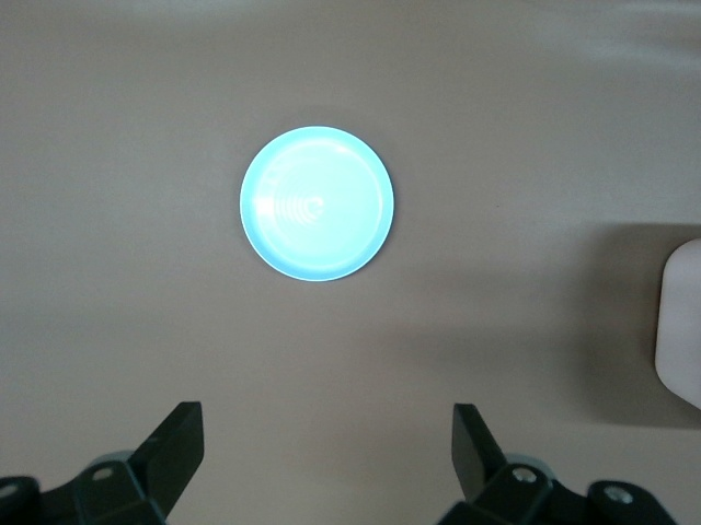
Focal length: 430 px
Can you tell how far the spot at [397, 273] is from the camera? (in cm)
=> 53.1 cm
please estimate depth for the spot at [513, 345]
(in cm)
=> 53.4 cm
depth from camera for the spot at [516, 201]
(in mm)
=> 521 mm
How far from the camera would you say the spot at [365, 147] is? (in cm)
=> 50.5 cm
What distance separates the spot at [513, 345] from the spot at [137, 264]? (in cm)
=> 48.8 cm
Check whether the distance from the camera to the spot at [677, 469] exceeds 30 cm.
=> yes
